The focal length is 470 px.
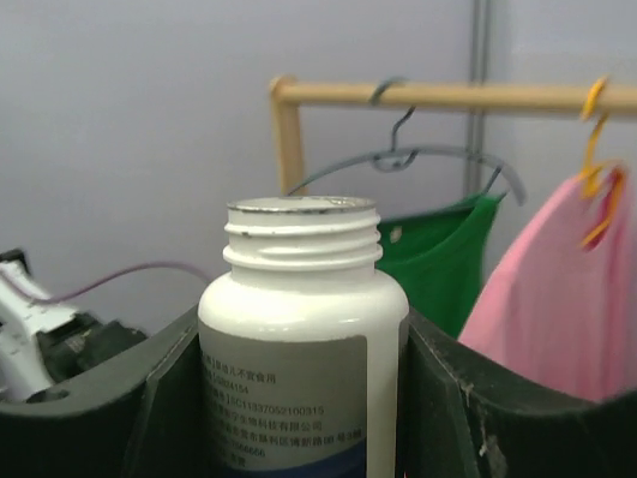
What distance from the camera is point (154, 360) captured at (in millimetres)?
92

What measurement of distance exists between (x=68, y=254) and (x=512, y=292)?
2.406 ft

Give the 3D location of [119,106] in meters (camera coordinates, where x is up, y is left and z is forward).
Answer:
(0.213, 0.320, 0.756)

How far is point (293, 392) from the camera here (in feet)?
0.300

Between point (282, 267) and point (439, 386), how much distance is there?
3.7cm

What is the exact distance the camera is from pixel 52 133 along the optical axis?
741 mm

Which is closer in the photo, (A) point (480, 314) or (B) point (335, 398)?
(B) point (335, 398)

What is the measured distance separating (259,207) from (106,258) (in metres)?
0.828

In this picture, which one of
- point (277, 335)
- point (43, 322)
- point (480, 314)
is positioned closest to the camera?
point (277, 335)

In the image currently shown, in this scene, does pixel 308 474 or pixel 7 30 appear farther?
pixel 7 30

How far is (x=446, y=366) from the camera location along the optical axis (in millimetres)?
88

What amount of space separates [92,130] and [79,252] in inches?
8.53

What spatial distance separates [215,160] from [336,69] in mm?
267

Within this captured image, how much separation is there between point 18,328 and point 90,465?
614 millimetres

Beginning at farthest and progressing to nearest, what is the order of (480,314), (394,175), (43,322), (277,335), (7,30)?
(394,175) > (7,30) > (43,322) > (480,314) > (277,335)

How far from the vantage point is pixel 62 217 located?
31.12 inches

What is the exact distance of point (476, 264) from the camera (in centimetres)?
70.2

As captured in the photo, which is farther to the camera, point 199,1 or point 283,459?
point 199,1

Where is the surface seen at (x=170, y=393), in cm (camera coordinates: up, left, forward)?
(-3.0, 2.9, 9.2)

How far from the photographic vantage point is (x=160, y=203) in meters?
0.830

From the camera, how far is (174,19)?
737 mm

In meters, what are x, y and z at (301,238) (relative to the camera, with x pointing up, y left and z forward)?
(0.000, 0.003, 0.094)

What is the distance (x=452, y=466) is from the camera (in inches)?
3.04
